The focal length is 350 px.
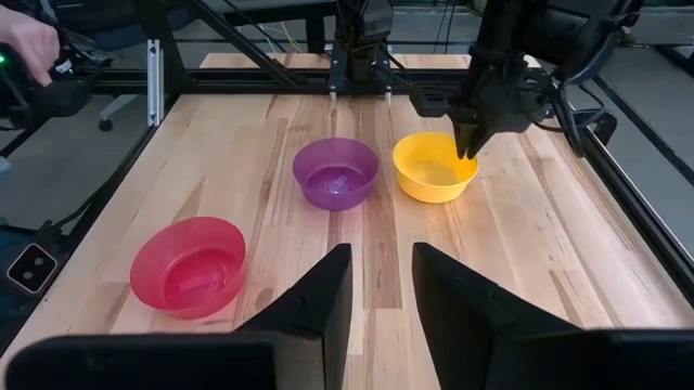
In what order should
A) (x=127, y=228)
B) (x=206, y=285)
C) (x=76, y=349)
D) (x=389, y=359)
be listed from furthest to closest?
(x=127, y=228) → (x=206, y=285) → (x=389, y=359) → (x=76, y=349)

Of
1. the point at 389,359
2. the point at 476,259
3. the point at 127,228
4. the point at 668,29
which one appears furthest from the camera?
the point at 668,29

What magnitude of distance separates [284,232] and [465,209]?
0.25 m

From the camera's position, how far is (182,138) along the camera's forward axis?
1.963 feet

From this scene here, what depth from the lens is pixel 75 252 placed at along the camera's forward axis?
1.419 feet

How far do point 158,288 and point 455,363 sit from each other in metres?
0.40

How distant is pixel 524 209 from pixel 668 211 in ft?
5.66

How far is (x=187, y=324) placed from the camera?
371 millimetres

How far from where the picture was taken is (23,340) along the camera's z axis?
358mm

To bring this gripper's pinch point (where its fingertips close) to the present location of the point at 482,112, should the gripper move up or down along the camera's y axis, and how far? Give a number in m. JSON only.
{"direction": "up", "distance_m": 0.119}

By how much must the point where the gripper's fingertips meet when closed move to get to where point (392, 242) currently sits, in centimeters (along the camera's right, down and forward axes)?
(3.6, 3.7, 33.7)

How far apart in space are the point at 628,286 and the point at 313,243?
1.218ft

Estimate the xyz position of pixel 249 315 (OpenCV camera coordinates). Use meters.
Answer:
(-0.113, 0.127, 0.378)

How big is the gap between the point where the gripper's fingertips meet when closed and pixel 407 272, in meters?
0.32

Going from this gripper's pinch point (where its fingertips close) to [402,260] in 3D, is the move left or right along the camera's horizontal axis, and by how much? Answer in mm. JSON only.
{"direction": "right", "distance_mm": 48}

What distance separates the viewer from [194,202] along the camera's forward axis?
1.621 ft

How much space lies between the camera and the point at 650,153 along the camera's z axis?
1.98m

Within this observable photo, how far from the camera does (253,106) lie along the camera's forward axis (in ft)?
2.19

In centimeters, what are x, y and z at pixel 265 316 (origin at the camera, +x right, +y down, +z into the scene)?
(-1.6, 2.1, 6.3)

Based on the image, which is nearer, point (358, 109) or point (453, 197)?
point (453, 197)

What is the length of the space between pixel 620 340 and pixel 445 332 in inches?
1.85

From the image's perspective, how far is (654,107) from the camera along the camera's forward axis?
225.7 cm

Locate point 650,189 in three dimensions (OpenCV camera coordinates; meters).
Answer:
(1.499, -0.045, 1.772)

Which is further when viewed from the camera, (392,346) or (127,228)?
(127,228)

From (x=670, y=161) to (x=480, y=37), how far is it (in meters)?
2.20

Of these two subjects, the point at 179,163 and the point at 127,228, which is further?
the point at 179,163

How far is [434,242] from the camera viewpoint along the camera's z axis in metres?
0.45
